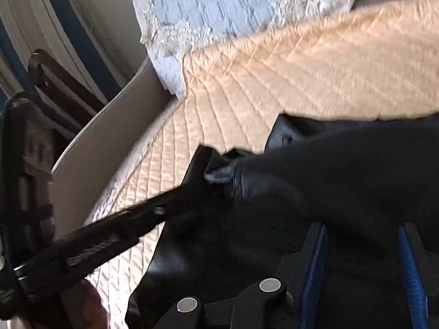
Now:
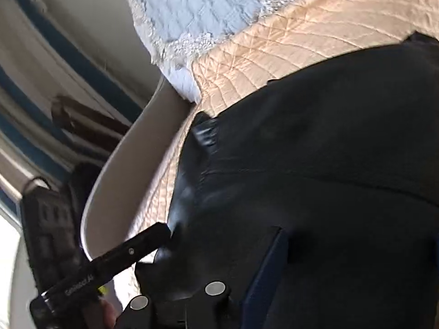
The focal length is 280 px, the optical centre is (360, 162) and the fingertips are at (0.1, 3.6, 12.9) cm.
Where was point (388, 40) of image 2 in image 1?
[418, 99]
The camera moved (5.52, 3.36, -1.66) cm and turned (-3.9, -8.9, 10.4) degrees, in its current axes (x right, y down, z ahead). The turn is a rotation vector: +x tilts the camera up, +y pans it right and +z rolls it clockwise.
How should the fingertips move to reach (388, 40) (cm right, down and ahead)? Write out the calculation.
Match in image 1: (418, 99)
Lens distortion: noticeable, but triangulation still works here
With the camera's turn undone = (418, 99) rotated by (3.9, 8.9, -10.4) degrees = (451, 61)
Parallax in x = 451 - 388 = 63 px
Pixels from centre = 451 - 360 = 91 px
Depth = (focal length * move right - pixels from centre * move ahead) / parallax = (280 * 5.52 - 91 * (-1.66)) / 63 = (1545.6 - (-151.06)) / 63 = 1696.66 / 63 = 26.9 cm
Right of the camera ≈ 2.9 cm
Down from the camera ≈ -12.6 cm
Offset = (right, down, depth) - fingertips = (2.9, -12.6, 26.9) - (0.1, 3.6, 12.9) = (2.8, -16.2, 14.0) cm
Between the fingers? no
